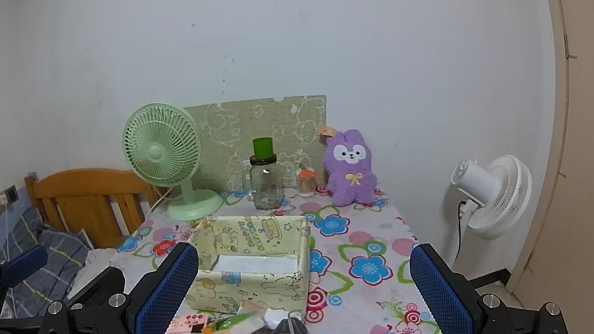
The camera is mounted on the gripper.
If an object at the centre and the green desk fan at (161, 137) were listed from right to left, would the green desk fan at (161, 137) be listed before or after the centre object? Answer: After
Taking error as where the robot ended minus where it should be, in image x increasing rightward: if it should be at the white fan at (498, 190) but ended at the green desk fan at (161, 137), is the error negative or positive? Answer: Negative
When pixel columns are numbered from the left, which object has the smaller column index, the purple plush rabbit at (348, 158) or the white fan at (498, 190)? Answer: The purple plush rabbit
